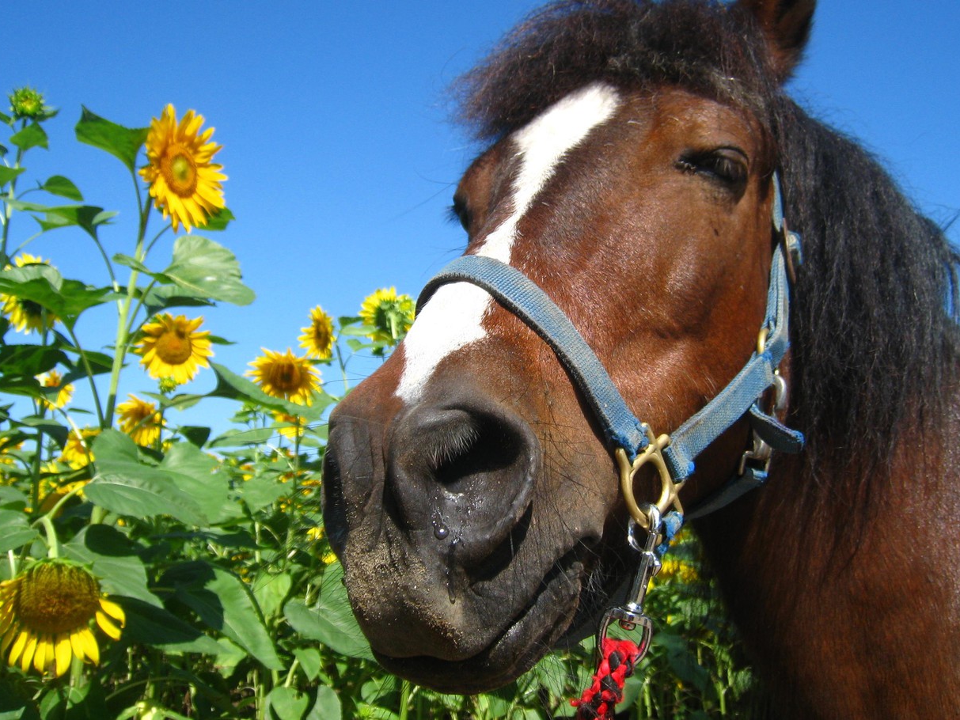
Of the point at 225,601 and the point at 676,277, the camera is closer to the point at 676,277.
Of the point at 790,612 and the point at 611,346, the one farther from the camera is the point at 790,612.
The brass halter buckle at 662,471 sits 528 millimetres from the camera.
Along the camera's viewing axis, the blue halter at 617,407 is 515 millimetres out.
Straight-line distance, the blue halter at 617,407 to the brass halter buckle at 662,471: 48 millimetres.
